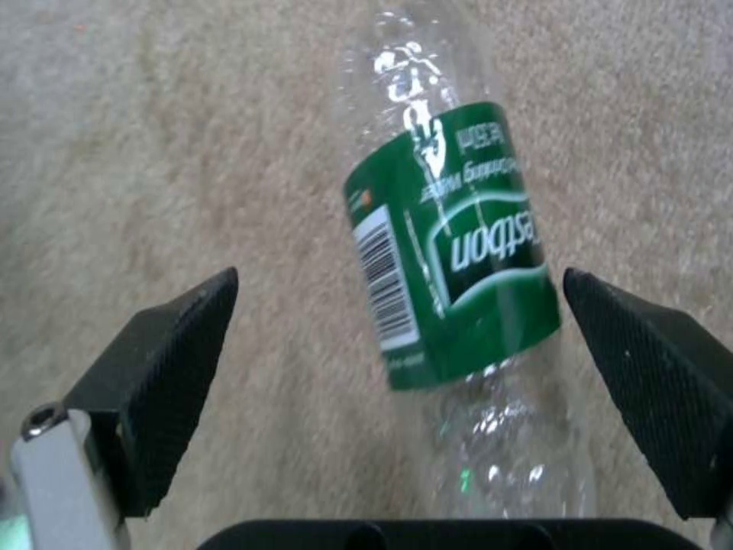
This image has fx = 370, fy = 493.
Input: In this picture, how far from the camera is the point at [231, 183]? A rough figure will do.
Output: 19 cm.
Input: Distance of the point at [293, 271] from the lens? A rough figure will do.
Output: 18 cm.
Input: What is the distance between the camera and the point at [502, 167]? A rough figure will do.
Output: 11 cm.
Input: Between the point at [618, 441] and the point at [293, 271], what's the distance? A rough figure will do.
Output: 15 cm.
